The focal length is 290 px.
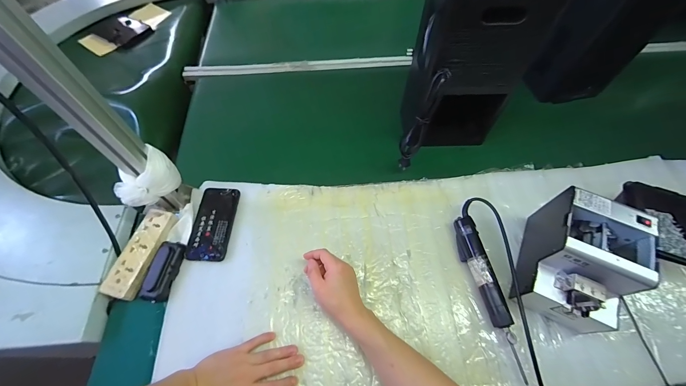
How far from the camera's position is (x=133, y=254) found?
54.6cm

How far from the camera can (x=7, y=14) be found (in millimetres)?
293

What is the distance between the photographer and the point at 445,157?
2.375ft

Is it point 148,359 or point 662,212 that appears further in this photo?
point 662,212

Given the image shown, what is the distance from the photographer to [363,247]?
0.58 metres

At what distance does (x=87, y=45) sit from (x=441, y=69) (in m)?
1.10

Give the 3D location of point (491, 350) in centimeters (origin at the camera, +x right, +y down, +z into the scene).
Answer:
(24.9, 26.3, 48.9)

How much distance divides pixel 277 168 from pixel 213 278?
0.36m

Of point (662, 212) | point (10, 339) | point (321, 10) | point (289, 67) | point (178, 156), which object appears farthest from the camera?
point (321, 10)

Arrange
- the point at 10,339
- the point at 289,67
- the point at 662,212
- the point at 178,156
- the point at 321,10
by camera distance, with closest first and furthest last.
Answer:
the point at 10,339
the point at 662,212
the point at 178,156
the point at 289,67
the point at 321,10

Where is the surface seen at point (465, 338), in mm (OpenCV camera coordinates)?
(208, 246, 496)

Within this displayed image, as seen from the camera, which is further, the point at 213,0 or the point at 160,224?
the point at 213,0

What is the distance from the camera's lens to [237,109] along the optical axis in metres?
0.78

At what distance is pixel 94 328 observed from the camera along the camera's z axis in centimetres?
50.0

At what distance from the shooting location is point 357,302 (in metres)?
0.47

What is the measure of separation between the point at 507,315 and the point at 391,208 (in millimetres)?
275

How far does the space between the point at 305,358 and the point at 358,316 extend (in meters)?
0.12

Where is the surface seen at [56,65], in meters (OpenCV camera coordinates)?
(-0.338, -0.151, 0.344)

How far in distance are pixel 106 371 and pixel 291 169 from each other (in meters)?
0.55

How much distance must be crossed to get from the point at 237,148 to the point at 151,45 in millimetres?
536

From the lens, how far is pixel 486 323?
1.677 ft

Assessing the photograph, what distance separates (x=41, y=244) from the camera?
570 millimetres
